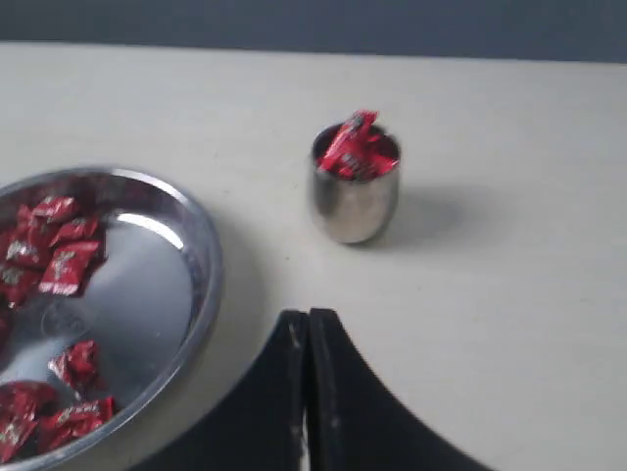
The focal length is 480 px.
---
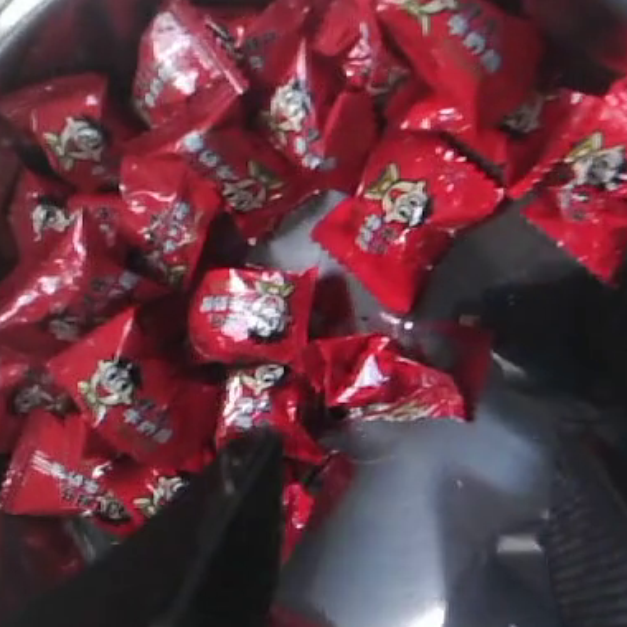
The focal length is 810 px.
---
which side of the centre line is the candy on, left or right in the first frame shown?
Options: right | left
left

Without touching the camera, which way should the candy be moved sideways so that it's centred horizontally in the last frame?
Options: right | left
left

